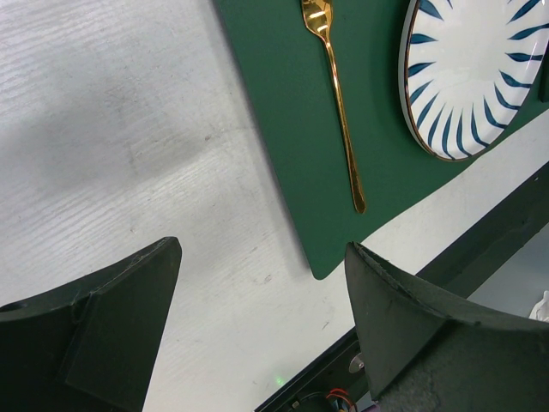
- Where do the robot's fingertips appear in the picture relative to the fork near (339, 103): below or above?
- below
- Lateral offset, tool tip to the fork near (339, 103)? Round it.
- right: 5 centimeters
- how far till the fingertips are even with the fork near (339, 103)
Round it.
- 14 centimeters
